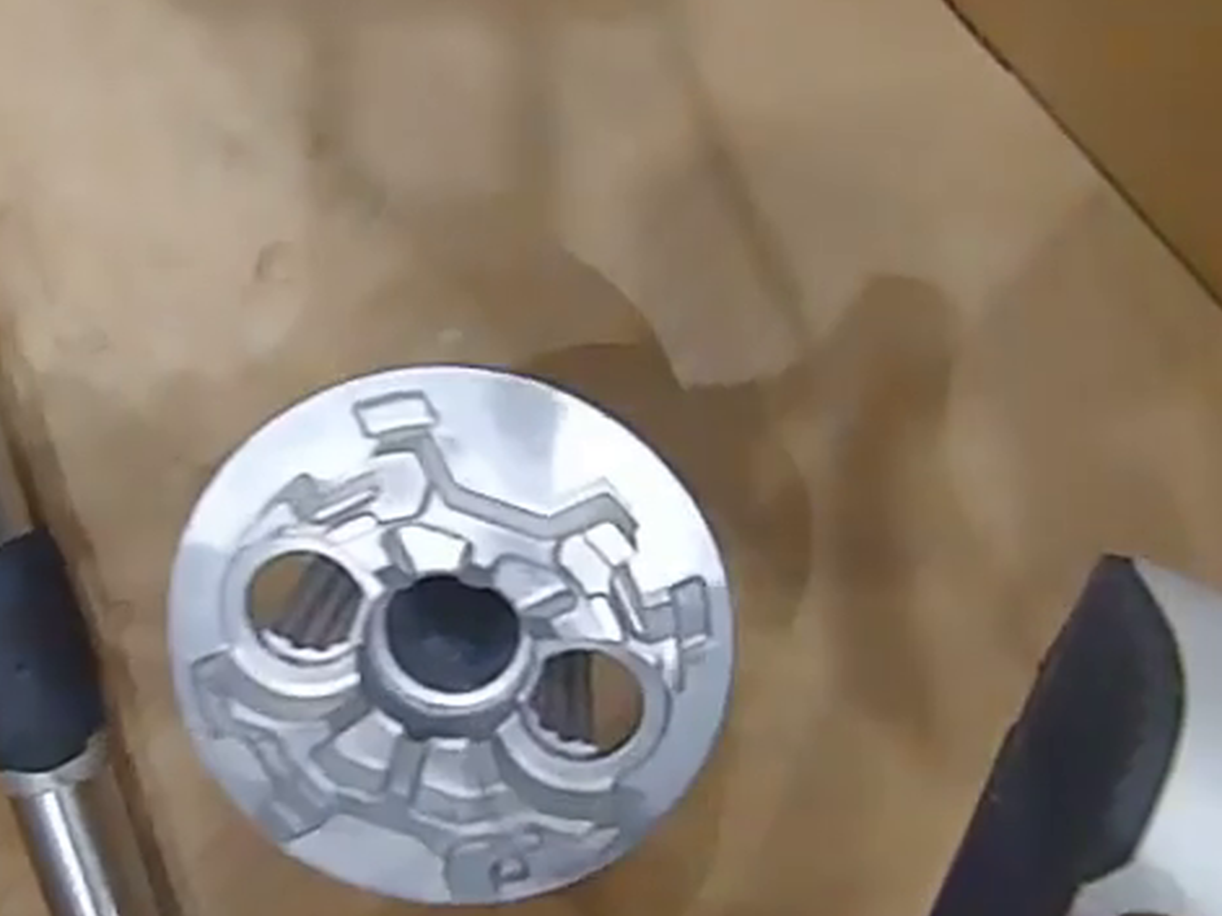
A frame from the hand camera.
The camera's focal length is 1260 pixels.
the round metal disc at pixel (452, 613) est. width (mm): 58
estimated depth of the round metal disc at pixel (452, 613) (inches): 5.2
